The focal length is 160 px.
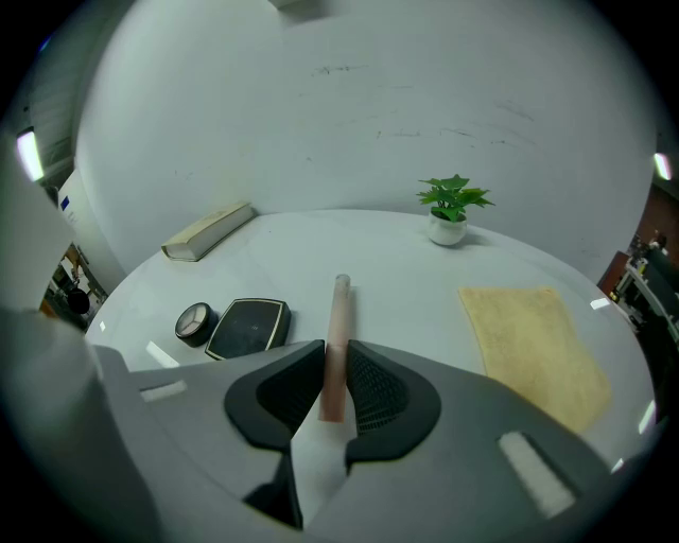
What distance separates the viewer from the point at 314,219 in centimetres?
34.9

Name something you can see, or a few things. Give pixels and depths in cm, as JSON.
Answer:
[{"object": "round compact", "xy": [195, 322], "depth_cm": 12.8}, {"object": "square compact", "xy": [249, 327], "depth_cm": 12.2}, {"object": "stick", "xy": [337, 325], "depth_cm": 12.6}]

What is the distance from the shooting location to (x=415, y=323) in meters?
0.131

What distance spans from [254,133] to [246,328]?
1.400 ft

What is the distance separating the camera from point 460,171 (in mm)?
278

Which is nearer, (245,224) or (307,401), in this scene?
(307,401)

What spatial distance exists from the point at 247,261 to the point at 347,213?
231 millimetres

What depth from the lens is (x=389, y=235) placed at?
0.255 metres

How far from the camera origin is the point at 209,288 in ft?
0.646

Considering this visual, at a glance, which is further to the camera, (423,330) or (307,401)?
(423,330)

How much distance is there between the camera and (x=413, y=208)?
35.3cm

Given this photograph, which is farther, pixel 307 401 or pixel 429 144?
pixel 429 144

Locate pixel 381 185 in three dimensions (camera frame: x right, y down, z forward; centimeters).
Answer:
(9.5, -18.6, 33.6)

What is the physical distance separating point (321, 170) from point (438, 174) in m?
0.266

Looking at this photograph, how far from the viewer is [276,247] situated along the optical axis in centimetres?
26.4

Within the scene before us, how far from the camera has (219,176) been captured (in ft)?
1.194

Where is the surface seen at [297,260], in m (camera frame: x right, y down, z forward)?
(-0.061, -0.009, 0.228)

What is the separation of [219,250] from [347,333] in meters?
0.319
